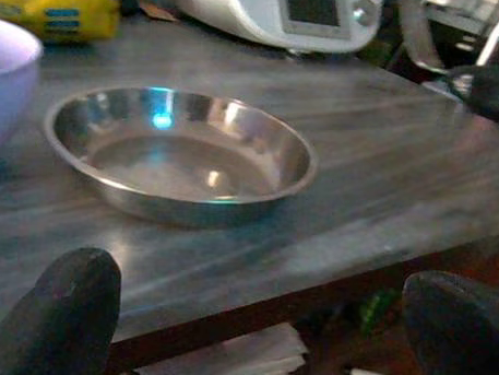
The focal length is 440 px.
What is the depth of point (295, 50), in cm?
64.0
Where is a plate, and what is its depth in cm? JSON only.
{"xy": [179, 152], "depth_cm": 29.1}
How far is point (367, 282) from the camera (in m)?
0.27
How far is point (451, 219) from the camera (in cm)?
31.2
